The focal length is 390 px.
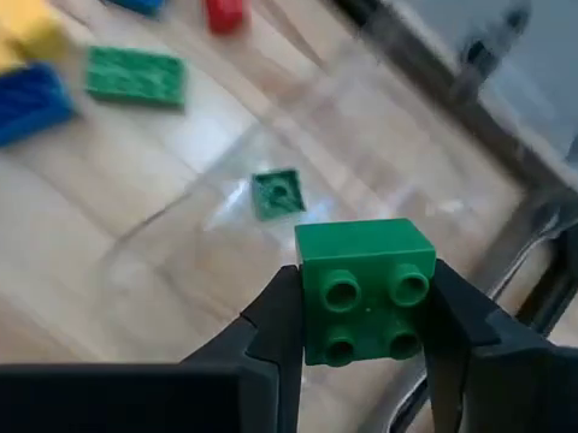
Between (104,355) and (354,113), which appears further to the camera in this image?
(354,113)

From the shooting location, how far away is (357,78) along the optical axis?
303mm

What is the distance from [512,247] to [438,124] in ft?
0.384

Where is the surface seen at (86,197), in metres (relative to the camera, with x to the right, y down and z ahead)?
(-0.136, -0.013, 0.267)

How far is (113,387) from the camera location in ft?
0.113

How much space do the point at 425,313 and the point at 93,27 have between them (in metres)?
0.295

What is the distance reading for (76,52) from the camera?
270mm

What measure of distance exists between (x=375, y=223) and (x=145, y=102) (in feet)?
0.737

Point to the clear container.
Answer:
[312,156]

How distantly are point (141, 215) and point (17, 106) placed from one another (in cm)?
9.8

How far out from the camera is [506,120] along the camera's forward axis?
298 millimetres

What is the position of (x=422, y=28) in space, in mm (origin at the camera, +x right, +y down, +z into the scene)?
(105, -148, 301)

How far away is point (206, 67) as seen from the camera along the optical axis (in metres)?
0.284

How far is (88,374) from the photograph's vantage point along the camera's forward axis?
0.116 ft

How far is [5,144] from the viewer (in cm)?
25.8

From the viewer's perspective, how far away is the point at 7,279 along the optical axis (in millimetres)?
256

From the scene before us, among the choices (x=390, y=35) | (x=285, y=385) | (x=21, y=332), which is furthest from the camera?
(x=390, y=35)

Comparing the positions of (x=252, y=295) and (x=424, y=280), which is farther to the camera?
(x=252, y=295)
